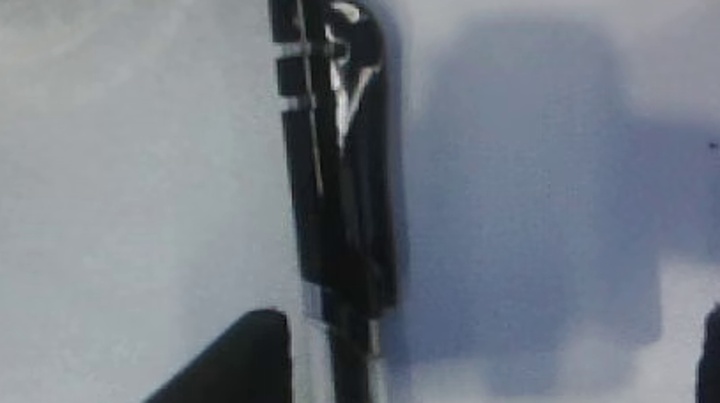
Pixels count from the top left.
I need to move sideways to line up with the pen at (331, 62), and the move is 23 mm to the left.
The range from the camera to the pen at (331, 62) is 122 mm.
